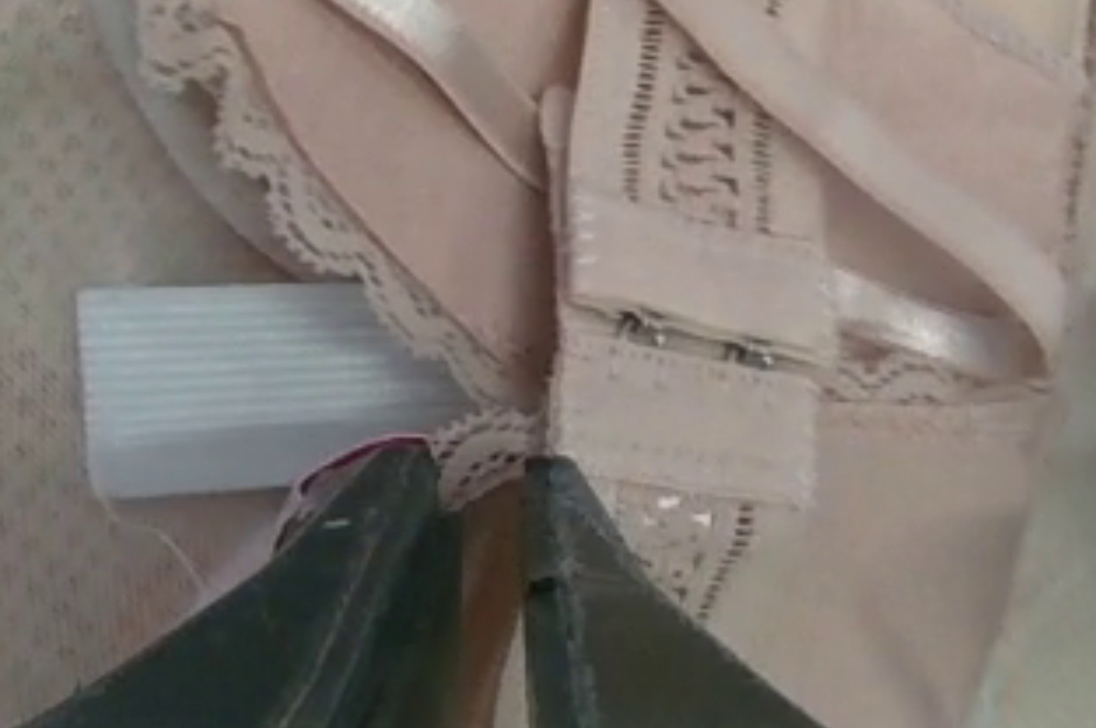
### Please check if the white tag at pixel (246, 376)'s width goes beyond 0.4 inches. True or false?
True.

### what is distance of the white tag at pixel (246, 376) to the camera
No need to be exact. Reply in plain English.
About 6 inches.

